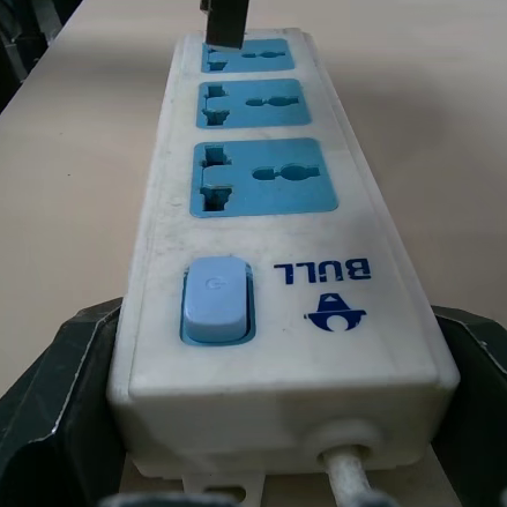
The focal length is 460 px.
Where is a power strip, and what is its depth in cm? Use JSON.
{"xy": [281, 341], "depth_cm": 7.2}
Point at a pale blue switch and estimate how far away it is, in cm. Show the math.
Location: (214, 303)
Edges: (184, 299), (247, 299)
Span in the image = 247 - 184 = 63 px
Real span: about 1.0 cm
Distance = focal length * real span / span in the image = 460 * 1.0 / 63 = 7.3 cm
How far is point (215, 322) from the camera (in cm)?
7.1
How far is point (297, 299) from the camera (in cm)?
7.7
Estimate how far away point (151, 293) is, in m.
0.080
